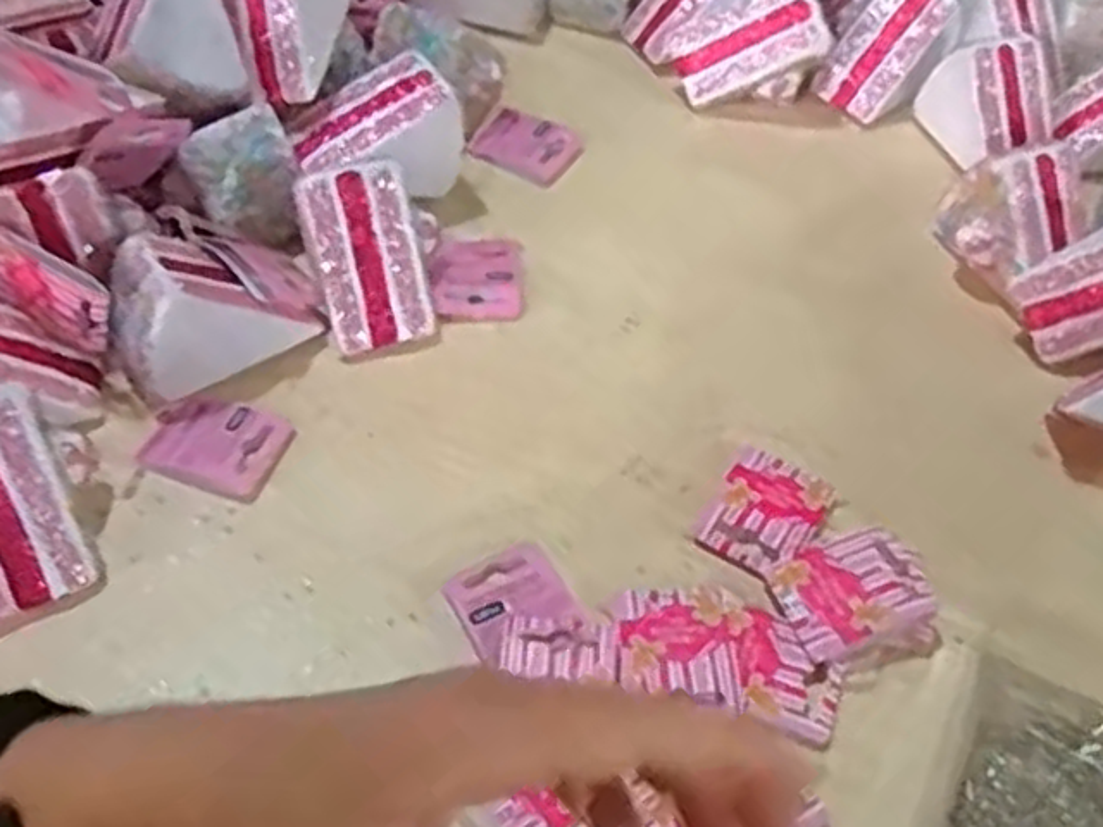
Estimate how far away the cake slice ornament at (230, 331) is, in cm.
47.9
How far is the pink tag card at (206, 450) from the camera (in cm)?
48.1
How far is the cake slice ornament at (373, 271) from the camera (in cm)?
51.7
